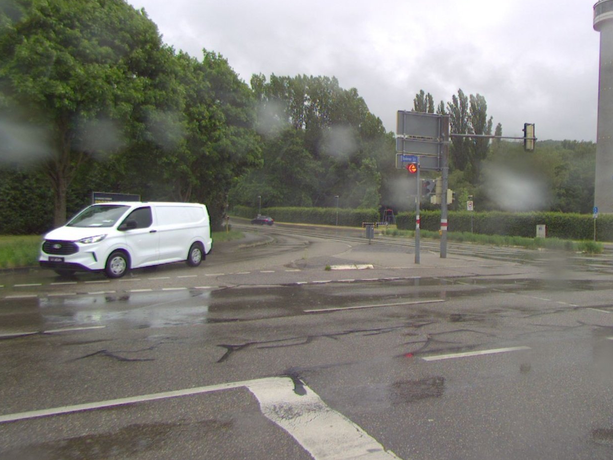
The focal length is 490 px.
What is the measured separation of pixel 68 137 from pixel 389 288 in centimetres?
1834

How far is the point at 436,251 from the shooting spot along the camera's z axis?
72.6 ft

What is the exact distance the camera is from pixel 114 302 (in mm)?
13046

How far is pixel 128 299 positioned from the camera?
13.4 m

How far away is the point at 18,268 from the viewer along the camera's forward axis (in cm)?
1465

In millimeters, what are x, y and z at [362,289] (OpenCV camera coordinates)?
(1211, 1228, 10493)

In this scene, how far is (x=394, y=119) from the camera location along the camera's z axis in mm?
20769

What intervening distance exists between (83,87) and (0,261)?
734 cm

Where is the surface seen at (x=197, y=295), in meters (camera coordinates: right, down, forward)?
(-3.41, 1.99, 16.00)

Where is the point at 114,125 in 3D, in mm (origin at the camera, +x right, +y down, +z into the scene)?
(-7710, -4061, 20635)

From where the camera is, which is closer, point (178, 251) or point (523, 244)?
point (178, 251)

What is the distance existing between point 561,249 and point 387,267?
19460 mm

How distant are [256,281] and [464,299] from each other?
16.4 feet

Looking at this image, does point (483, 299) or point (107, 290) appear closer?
point (483, 299)

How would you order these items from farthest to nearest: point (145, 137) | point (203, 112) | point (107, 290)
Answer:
point (203, 112) → point (145, 137) → point (107, 290)

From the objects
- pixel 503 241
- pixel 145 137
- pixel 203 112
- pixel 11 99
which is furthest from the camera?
pixel 503 241

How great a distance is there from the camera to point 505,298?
9363mm

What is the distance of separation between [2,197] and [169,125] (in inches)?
690

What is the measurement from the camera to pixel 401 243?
2501cm

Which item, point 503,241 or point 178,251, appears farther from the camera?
point 503,241

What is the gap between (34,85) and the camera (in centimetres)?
1821

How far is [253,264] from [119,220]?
12.8ft

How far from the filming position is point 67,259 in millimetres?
13286
